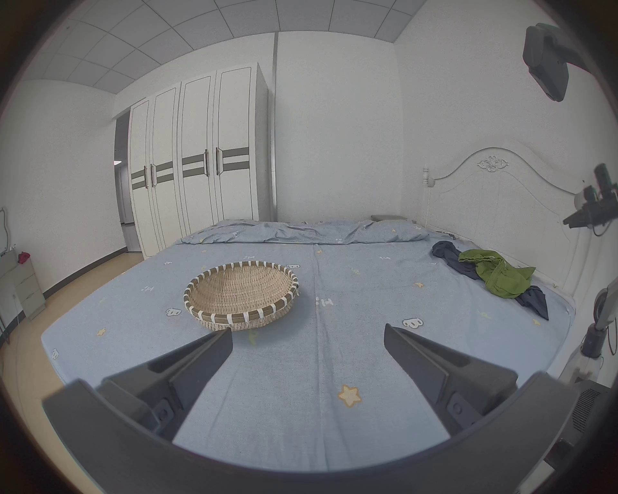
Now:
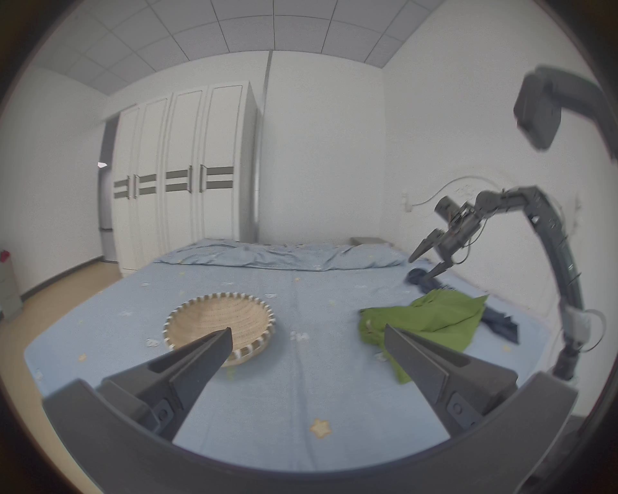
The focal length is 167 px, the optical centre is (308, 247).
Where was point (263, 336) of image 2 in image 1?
[286, 296]
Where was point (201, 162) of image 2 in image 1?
[216, 146]
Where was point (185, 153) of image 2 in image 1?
[200, 138]
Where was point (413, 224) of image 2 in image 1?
[436, 199]
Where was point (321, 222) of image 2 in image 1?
[340, 200]
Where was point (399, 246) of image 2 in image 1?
[422, 222]
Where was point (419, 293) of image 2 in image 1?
[446, 265]
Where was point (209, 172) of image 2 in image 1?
[224, 154]
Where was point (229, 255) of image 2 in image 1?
[249, 232]
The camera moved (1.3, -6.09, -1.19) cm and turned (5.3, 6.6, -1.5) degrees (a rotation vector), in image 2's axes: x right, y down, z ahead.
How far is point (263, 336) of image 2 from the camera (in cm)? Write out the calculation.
In image 1: (286, 296)
Lens distortion: too large to triangulate
Depth ≈ 32.2 cm
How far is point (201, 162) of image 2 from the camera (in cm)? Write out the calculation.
In image 1: (216, 146)
Lens distortion: too large to triangulate
Depth ≈ 118.1 cm
